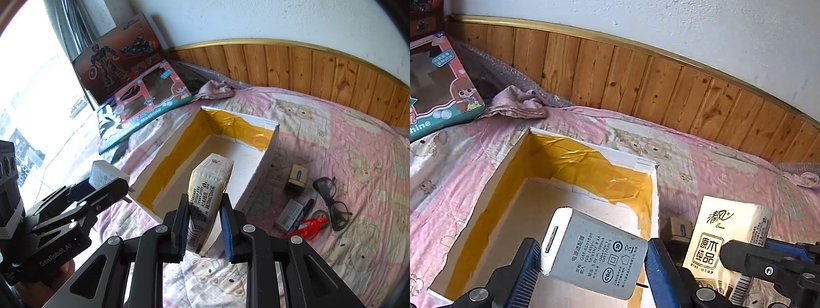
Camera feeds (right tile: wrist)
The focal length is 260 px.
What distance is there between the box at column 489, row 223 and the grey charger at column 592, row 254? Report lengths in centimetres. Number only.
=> 29.9
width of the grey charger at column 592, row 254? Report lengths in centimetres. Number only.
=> 2.9
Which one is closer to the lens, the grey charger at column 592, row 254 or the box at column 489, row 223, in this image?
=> grey charger
